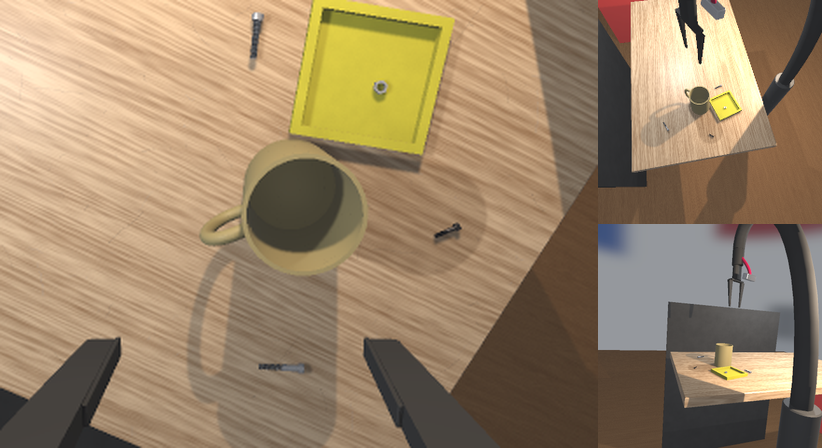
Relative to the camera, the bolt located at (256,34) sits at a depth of 35.7 cm.
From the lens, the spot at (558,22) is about 38.7 cm away.
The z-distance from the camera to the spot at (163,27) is 35.4 cm.
